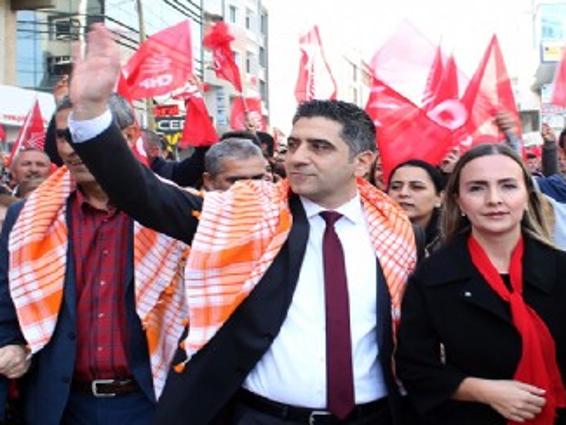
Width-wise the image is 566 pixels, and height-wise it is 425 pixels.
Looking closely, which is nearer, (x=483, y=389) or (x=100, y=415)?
(x=483, y=389)

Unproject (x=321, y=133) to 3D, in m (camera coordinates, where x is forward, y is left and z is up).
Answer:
(2.88, -0.14, 0.30)

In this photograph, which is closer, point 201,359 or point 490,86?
point 201,359

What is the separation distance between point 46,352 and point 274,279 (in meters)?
0.96

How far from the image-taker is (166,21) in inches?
1521

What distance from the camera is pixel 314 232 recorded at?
9.66ft

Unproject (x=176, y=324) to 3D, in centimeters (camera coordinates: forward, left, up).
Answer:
(314, 41, -44)

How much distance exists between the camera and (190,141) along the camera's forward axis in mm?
8805

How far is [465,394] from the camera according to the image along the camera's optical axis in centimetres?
257

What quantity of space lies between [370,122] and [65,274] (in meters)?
1.32

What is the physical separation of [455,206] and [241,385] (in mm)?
1063

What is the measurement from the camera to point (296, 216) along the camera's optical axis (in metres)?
2.95

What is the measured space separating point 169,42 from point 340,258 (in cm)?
788

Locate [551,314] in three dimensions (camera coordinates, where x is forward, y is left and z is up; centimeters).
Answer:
(264, -93, -35)

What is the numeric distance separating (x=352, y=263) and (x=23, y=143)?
8.90 m

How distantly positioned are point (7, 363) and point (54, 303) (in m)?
0.26

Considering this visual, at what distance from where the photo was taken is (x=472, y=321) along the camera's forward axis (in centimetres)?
265

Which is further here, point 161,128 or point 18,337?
point 161,128

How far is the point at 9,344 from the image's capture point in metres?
3.09

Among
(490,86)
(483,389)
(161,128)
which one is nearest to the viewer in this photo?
(483,389)

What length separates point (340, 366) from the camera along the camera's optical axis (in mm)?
2746

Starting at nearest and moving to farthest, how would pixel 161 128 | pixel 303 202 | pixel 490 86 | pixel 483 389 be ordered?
pixel 483 389, pixel 303 202, pixel 490 86, pixel 161 128

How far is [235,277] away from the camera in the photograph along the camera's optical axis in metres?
2.79
